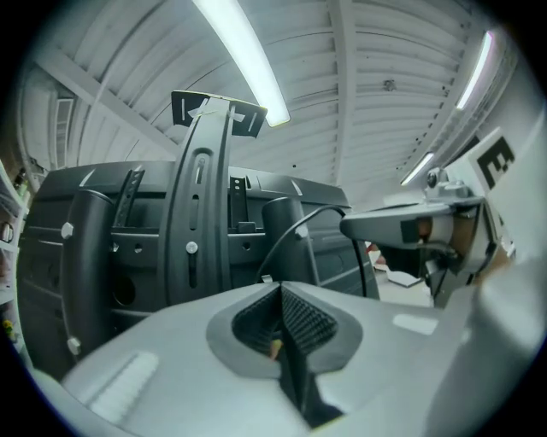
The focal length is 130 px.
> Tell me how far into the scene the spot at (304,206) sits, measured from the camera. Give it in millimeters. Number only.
366
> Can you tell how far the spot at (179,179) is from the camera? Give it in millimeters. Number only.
138
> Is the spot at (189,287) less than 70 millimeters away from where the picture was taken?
no
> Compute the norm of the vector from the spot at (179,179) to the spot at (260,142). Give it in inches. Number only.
67.7
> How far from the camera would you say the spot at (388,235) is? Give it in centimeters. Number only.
8.6
